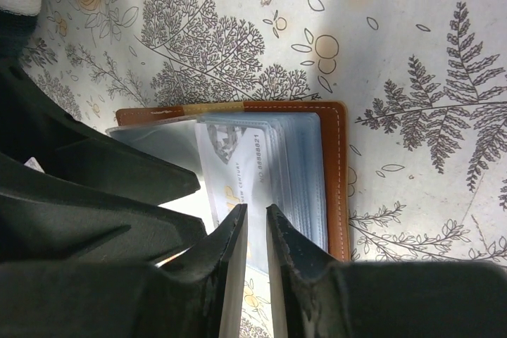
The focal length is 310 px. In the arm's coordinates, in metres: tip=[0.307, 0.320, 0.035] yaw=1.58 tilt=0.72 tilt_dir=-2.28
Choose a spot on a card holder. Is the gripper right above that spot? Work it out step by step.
Card holder: at (330, 109)
Spot straight below the gripper: (285, 186)
Offset right in the image ≈ 0.023 m
Offset up in the image ≈ 0.048 m
Image right, in the arm's axes = (cos(yaw), sin(yaw)) = (cos(1.58), sin(1.58)) = (-0.009, 1.000)
Image up, in the arm's axes = (-sin(yaw), cos(yaw)) = (-1.000, -0.009)
Move = offset right · image right + offset up · image up = 0.023 · (-0.009, 1.000) + 0.048 · (-1.000, -0.009) = (-0.048, 0.023) m
New position = tip + move = (0.307, 0.320) + (-0.048, 0.023) = (0.259, 0.343) m
Distance to move = √((-0.048)² + 0.023²) = 0.053 m
Lined up (within 0.02 m)? 0.053 ≥ 0.02, so no
